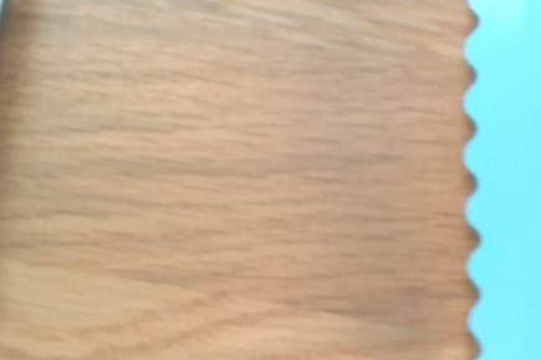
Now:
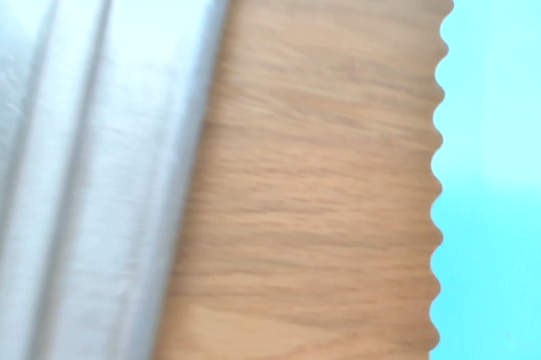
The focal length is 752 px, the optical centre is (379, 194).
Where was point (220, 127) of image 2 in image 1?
[35, 18]
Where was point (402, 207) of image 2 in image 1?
[284, 122]
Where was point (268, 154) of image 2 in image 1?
[99, 53]
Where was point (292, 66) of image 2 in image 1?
out of view
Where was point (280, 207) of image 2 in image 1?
[118, 125]
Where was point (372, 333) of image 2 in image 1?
[246, 290]
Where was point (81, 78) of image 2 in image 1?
out of view
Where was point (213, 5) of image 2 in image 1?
out of view
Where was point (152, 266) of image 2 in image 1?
out of view
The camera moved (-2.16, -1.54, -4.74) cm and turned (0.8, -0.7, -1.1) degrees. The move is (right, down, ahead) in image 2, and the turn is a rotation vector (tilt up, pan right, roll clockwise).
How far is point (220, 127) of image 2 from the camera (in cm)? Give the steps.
Match in image 1: (35, 18)
Lens distortion: small
With the camera's turn undone = (35, 18) rotated by (-0.8, 0.7, 1.1) degrees = (50, 24)
Parallax in x = 50 - 220 = -170 px
Pixels from centre = 50 - 379 = -329 px
Depth = (focal length × move right - pixels from centre × move ahead) / parallax = (752 × (-2.16) - (-329) × (-4.74)) / (-170) = (-1624.32 - 1559.46) / (-170) = -3183.78 / (-170) = 18.7 cm
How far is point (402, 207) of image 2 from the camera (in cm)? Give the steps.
Match in image 1: (284, 122)
Lens distortion: small
With the camera's turn undone = (284, 122) rotated by (-0.8, 0.7, 1.1) degrees = (295, 131)
Parallax in x = 295 - 402 = -107 px
Pixels from centre = 295 - 379 = -84 px
Depth = (focal length × move right - pixels from centre × move ahead) / parallax = (752 × (-2.16) - (-84) × (-4.74)) / (-107) = (-1624.32 - 398.16) / (-107) = -2022.48 / (-107) = 18.9 cm
